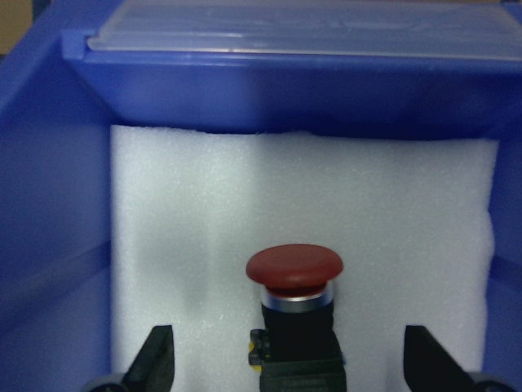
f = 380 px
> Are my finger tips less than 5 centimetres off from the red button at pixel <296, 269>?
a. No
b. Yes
b. Yes
